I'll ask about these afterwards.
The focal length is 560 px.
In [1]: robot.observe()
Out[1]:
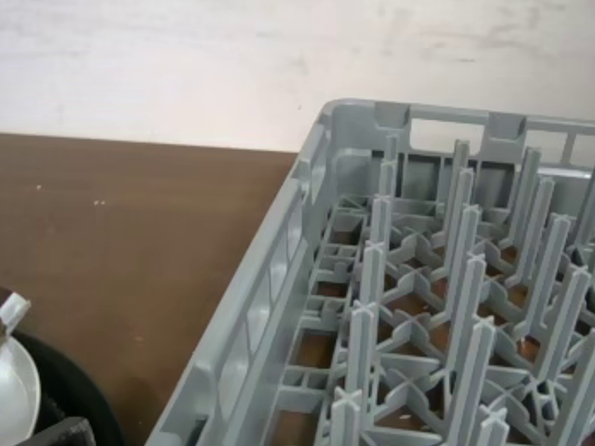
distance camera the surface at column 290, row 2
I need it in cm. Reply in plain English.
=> 55.4 centimetres or so.
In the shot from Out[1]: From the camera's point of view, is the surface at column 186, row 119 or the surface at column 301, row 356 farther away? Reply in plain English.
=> That's the surface at column 186, row 119.
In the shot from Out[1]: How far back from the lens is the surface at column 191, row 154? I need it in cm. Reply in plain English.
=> Looks like 62.5 centimetres.
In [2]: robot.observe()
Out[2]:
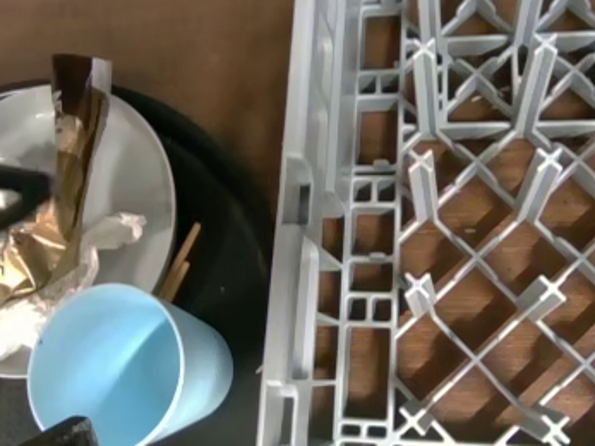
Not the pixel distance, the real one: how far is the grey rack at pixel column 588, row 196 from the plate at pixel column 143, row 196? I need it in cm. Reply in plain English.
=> The distance is about 26.8 centimetres.
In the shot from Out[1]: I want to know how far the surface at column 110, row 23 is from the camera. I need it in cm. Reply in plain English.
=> It's about 59.0 centimetres away.
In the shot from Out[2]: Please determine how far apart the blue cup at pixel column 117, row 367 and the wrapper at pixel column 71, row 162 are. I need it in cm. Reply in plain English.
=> 12.0 centimetres or so.
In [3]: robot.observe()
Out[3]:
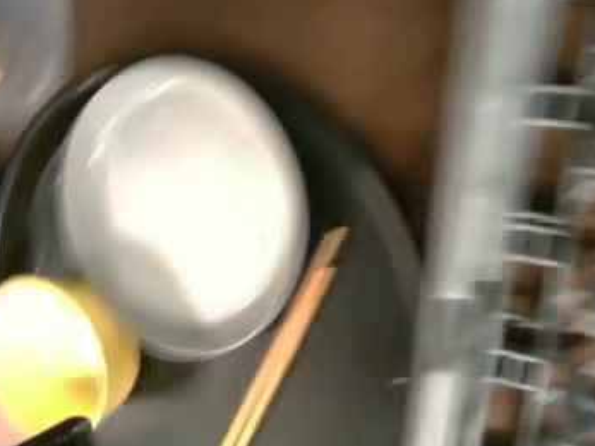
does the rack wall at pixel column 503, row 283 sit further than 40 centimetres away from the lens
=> no
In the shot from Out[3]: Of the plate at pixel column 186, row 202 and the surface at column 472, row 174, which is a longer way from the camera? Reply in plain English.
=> The plate at pixel column 186, row 202 sits farther back.
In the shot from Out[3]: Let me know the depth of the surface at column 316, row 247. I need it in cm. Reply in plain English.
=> 34.1 centimetres, roughly.
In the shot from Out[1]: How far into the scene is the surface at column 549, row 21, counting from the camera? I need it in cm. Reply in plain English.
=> It's about 52.4 centimetres away.
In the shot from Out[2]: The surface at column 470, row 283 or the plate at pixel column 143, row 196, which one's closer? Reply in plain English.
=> It's the surface at column 470, row 283.
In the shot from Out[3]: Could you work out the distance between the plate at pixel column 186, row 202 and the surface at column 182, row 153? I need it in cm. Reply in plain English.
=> 3.3 centimetres
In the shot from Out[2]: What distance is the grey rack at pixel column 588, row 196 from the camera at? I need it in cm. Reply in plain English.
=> About 29.7 centimetres.
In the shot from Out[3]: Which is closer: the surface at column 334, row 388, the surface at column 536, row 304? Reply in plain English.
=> Looks like the surface at column 536, row 304.
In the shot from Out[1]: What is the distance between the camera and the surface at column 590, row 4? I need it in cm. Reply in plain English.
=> I'd say 51.1 centimetres.
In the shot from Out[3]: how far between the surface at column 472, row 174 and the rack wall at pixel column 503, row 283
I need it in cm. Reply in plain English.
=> The distance is about 10.4 centimetres.
